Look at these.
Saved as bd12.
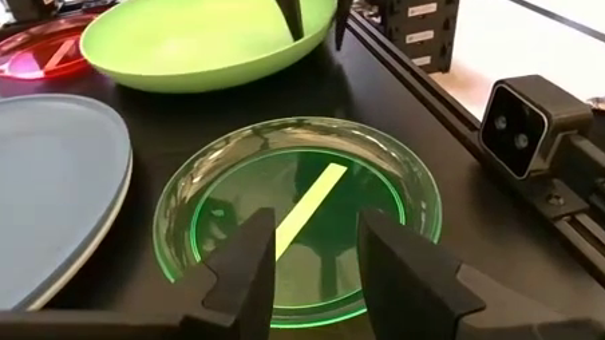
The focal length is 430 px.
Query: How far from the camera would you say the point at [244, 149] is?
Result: The estimated depth of the point at [244, 149] from the camera is 10.9 in.
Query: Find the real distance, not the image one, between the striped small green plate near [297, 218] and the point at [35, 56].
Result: The distance separating the striped small green plate near [297, 218] and the point at [35, 56] is roughly 15.1 in.
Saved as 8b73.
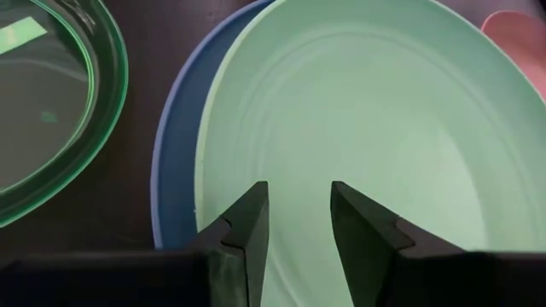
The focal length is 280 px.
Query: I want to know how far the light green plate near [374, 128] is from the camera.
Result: From where the picture was taken, the light green plate near [374, 128] is about 7.4 in away.
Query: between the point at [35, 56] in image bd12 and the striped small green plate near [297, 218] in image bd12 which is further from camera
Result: Of the point at [35, 56] in image bd12 and the striped small green plate near [297, 218] in image bd12, the one sitting further away is the point at [35, 56] in image bd12.
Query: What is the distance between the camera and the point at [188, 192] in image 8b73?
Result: The distance from the camera to the point at [188, 192] in image 8b73 is 4.8 in.
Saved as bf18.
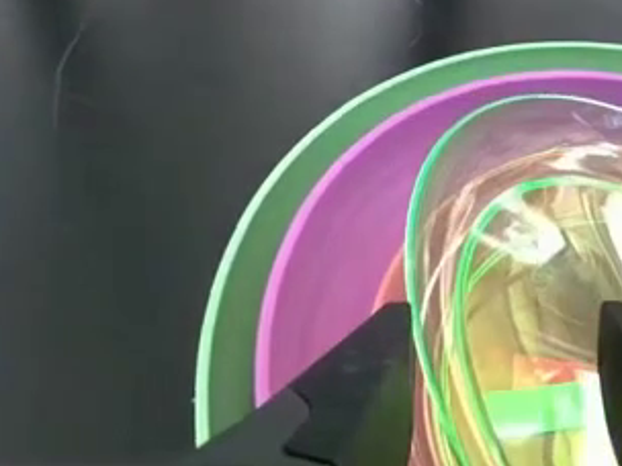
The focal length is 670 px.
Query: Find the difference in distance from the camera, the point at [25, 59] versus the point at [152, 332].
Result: The extra depth of the point at [25, 59] over the point at [152, 332] is 3.6 in.
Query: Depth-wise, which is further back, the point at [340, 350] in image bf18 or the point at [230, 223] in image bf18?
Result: Of the point at [340, 350] in image bf18 and the point at [230, 223] in image bf18, the more remote from the camera is the point at [230, 223] in image bf18.
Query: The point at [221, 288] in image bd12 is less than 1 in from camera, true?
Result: nope
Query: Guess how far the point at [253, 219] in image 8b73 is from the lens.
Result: The point at [253, 219] in image 8b73 has a depth from the camera of 2.9 in.
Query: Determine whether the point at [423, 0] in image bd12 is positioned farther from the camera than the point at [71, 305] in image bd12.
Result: yep
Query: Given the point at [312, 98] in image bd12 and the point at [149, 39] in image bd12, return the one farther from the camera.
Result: Between the point at [312, 98] in image bd12 and the point at [149, 39] in image bd12, the more distant from the lens is the point at [149, 39] in image bd12.
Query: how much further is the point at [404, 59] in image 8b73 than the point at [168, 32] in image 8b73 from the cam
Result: Behind the point at [168, 32] in image 8b73, at a greater camera distance, sits the point at [404, 59] in image 8b73, by 1.1 in.
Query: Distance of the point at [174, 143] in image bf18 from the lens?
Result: The point at [174, 143] in image bf18 is at a depth of 11.0 in.
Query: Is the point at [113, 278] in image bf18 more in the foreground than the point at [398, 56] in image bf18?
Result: yep
